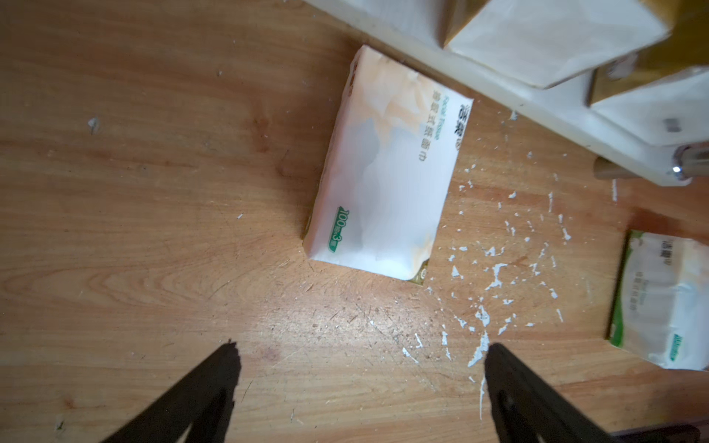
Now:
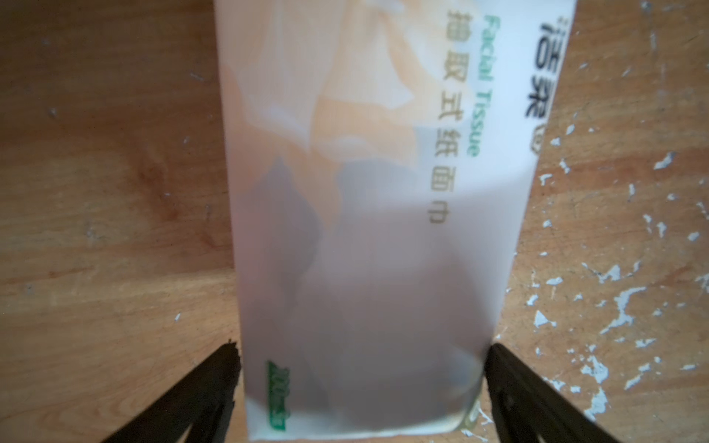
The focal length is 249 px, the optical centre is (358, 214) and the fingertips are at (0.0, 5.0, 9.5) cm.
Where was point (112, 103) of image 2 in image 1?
[255, 80]
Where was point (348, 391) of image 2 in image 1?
[372, 232]
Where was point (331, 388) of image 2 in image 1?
[365, 228]
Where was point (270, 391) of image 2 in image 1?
[335, 224]
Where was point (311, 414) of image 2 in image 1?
[351, 243]
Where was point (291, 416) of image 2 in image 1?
[341, 240]
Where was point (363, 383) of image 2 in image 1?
[380, 229]
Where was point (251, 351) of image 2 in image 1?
[331, 202]
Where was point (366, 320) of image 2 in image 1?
[388, 195]
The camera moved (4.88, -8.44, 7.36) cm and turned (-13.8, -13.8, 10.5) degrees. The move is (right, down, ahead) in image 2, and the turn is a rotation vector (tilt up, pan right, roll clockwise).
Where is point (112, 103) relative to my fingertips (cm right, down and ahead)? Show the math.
Match in image 1: (255, 80)
Lens distortion: small
With the camera's turn undone = (255, 80) rotated by (13.8, 13.8, -10.5) degrees = (280, 25)
Disparity in x = 280 − 112 = 168 px
Pixels from centre = 280 − 358 = -78 px
Depth = (focal length × move right − pixels from centre × move ahead) ÷ disparity = (249 × 4.88 − (-78) × 7.36) ÷ 168 = (1215.12 − (-574.08)) ÷ 168 = 1789.2 ÷ 168 = 10.7 cm
Right of the camera ≈ -10.6 cm
Down from the camera ≈ -4.5 cm
Offset = (right, down, depth) − fingertips = (-10.6, -4.5, 10.7) − (0.0, 5.0, 9.5) = (-10.6, -9.5, 1.2) cm
Would closing now pinch that exact spot? no
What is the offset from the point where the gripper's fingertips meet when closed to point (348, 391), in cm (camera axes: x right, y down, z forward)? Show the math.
Match in image 1: (372, 232)
Lens distortion: small
With the camera's turn undone = (372, 232) rotated by (13.8, 13.8, -10.5) degrees = (432, 162)
Disparity in y = 162 − 391 = -229 px
Pixels from centre = 162 − 214 = -52 px
Depth = (focal length × move down − pixels from centre × move ahead) ÷ disparity = (249 × (-8.44) − (-52) × 7.36) ÷ (-229) = (-2101.56 − (-382.72)) ÷ (-229) = -1718.84 ÷ (-229) = 7.5 cm
Right of the camera ≈ -0.3 cm
Down from the camera ≈ 5.0 cm
Offset = (right, down, depth) − fingertips = (-0.3, 5.0, 7.5) − (0.0, 5.0, 9.5) = (-0.3, 0.0, -2.0) cm
Would closing now pinch that exact spot? yes
